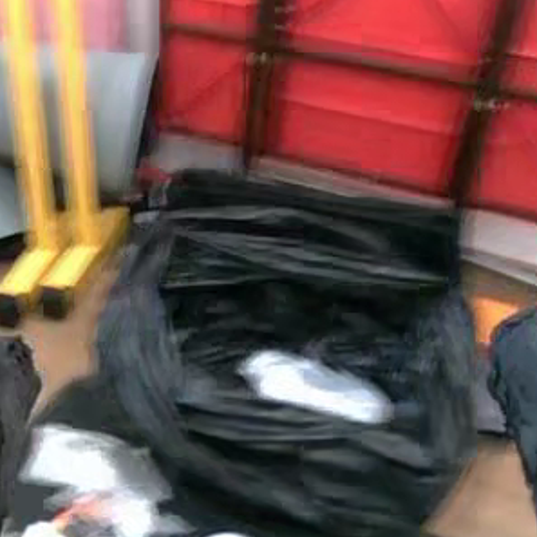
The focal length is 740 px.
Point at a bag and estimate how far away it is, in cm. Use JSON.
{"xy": [290, 362], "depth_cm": 104.4}
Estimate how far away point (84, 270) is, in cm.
142.2
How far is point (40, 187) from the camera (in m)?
1.368
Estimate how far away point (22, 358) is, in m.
0.099
